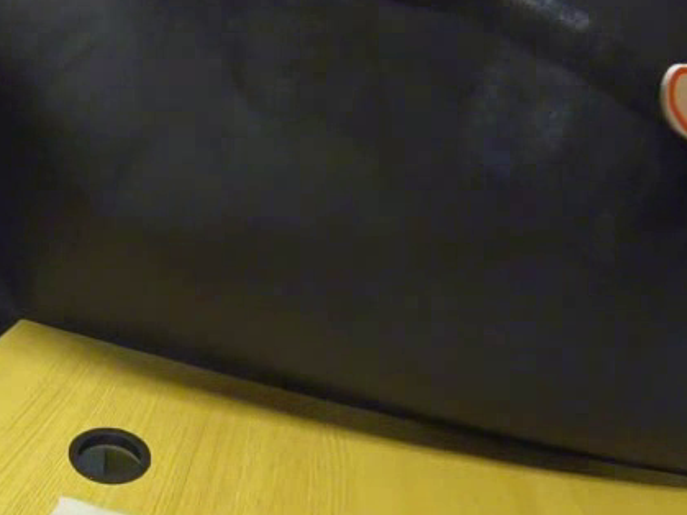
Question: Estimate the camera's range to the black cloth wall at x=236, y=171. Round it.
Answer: 0.29 m

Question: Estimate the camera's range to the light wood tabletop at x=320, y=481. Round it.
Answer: 0.33 m

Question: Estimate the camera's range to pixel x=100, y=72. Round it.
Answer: 0.25 m

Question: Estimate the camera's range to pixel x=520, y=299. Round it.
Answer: 0.33 m

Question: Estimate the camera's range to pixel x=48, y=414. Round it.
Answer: 0.30 m

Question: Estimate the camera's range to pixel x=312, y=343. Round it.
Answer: 0.35 m

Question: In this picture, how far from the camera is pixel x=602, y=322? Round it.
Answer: 0.34 m

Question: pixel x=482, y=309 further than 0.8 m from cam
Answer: no

